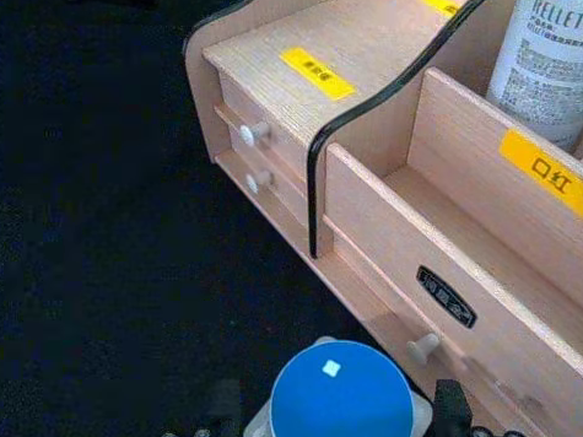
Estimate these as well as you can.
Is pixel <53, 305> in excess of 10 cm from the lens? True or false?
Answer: true
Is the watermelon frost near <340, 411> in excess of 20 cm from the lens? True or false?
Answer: false
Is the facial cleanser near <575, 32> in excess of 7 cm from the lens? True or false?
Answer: true
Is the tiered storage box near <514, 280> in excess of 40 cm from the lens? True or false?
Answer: false
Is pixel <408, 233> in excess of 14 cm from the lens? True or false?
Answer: true
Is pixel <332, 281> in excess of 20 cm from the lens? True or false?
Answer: true
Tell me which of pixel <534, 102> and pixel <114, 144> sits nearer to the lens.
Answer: pixel <534, 102>
